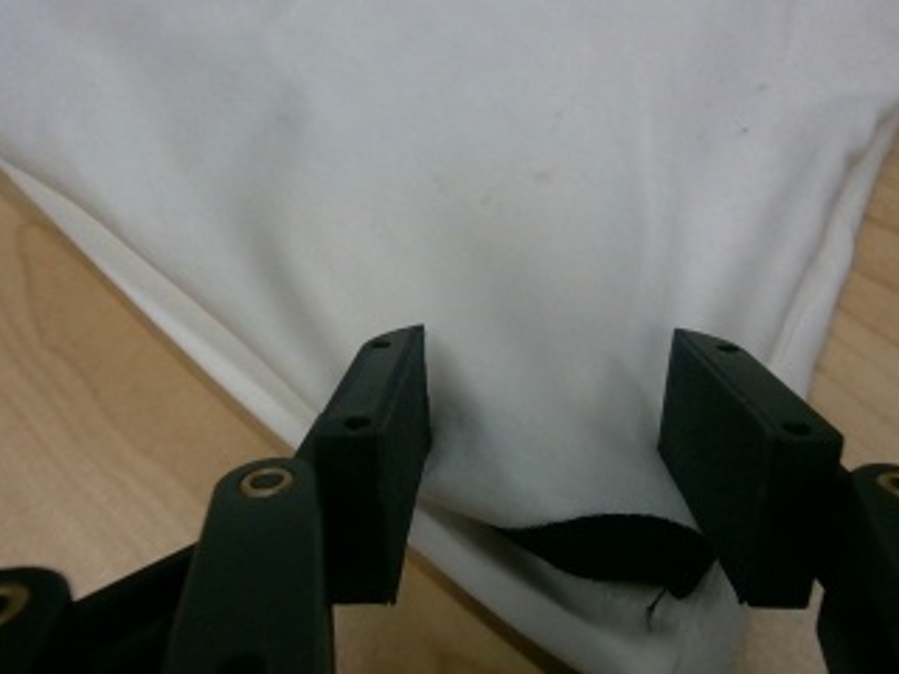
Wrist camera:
Q1. Does a leftward nudge carry the black strip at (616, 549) away from the centre or toward the centre of the image?
A1. Toward the centre

Q2. Using clock directions with 12 straight ahead, is the black strip nearer 9 o'clock or 3 o'clock for someone in front of the camera facing it?
A2. 9 o'clock

